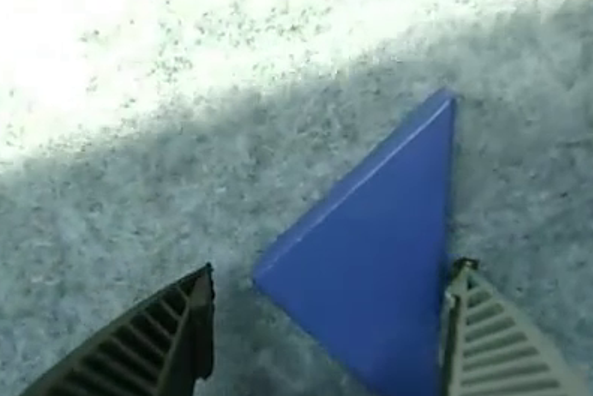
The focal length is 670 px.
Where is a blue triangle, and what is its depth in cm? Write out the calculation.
Position in the image: (358, 270)
Opposite edges: (265, 251), (446, 262)
Apparent size = √((446 - 265)² + (262 - 251)²) = 181 px
True size ≈ 3.2 cm
Depth = focal length · true size / apparent size = 670 · 3.2 / 181 = 11.8 cm
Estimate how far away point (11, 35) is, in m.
0.119
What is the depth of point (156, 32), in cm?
11.8
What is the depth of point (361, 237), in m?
0.118
